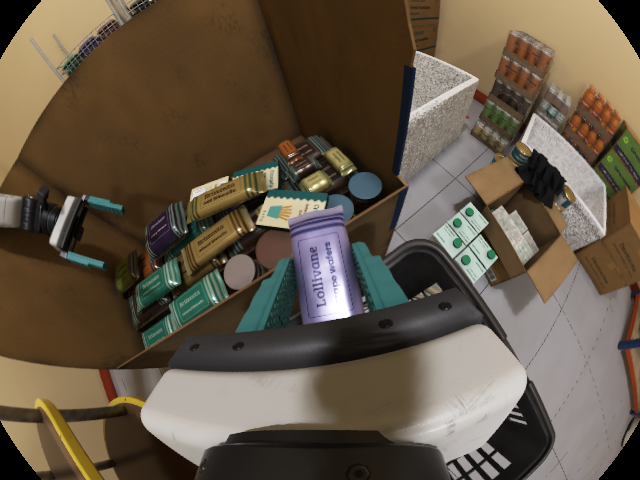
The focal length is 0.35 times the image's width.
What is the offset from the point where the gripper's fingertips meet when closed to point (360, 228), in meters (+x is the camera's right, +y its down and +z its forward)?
(0.072, -0.041, 0.224)

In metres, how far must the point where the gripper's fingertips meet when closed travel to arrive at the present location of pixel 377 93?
0.269

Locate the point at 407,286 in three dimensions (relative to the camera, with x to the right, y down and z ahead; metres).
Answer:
(0.140, 0.075, 0.331)

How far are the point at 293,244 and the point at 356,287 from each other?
0.205ft

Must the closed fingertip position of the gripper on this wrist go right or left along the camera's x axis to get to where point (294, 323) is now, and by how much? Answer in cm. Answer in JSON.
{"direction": "left", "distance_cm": 3.0}

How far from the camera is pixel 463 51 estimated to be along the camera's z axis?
0.822m

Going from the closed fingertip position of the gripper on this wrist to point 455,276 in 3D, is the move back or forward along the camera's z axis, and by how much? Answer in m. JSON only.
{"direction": "forward", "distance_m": 0.033}

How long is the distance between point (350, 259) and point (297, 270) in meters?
0.043

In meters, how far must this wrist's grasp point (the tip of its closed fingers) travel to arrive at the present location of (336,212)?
0.048

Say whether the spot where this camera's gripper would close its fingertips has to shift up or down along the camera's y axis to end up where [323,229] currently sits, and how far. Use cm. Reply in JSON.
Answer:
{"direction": "up", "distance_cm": 2.8}

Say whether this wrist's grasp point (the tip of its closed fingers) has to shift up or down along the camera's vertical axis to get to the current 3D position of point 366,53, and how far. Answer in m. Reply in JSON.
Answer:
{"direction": "up", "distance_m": 0.280}

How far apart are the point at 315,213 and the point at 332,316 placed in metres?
0.093

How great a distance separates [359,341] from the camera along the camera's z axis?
59 mm

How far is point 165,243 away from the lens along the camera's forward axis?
1.500ft

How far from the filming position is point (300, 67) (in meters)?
0.417

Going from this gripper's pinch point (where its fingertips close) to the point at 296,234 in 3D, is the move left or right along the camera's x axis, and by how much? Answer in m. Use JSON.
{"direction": "left", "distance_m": 0.023}

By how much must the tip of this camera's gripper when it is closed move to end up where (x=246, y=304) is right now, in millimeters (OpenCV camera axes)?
(-149, 108, 225)

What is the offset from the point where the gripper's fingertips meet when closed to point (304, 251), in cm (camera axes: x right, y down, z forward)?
(-1.6, -1.1, -0.8)

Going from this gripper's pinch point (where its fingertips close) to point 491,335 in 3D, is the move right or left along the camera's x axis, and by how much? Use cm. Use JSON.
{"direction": "right", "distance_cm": 4.2}

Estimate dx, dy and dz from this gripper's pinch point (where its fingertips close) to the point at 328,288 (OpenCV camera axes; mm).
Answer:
(3, 16, -23)
